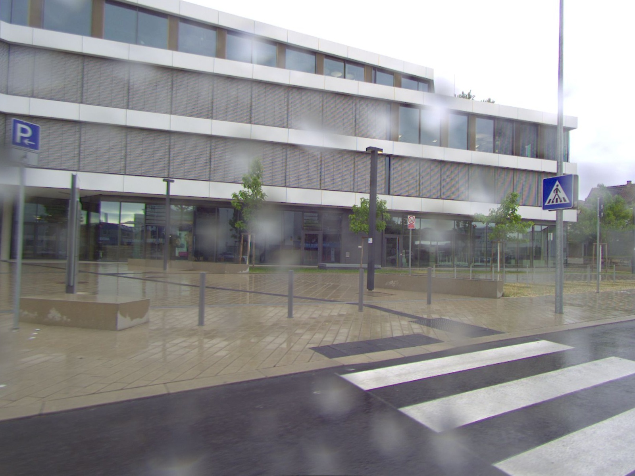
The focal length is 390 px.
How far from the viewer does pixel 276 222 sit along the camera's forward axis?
71.8 metres

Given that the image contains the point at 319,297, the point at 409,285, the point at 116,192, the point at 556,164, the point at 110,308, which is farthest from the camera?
the point at 556,164

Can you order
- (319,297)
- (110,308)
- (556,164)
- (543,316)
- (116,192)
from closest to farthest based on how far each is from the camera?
(110,308)
(543,316)
(319,297)
(116,192)
(556,164)

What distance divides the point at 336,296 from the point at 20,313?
254 inches

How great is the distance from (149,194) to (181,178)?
3.07 m

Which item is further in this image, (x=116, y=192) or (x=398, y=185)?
(x=398, y=185)

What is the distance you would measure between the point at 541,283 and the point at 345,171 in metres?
18.2

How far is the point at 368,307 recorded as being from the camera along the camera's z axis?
347 inches

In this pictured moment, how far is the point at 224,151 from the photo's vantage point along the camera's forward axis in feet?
91.7

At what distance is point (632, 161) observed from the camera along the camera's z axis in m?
8.16

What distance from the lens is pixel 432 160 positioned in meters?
32.5

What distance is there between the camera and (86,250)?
2792 centimetres

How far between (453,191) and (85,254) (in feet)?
94.2

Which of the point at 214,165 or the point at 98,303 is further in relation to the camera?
the point at 214,165

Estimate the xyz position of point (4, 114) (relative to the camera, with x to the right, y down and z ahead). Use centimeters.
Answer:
(-491, -187, 625)

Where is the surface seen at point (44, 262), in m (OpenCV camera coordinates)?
(-20.41, 1.75, 29.63)

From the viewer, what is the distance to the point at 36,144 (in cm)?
662

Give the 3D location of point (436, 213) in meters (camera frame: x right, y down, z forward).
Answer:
(10.16, -2.00, 33.06)

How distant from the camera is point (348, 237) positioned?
103 ft

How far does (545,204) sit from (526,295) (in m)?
3.05

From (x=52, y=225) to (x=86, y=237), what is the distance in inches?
169

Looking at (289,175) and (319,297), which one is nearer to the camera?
(319,297)

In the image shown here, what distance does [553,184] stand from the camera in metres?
9.07
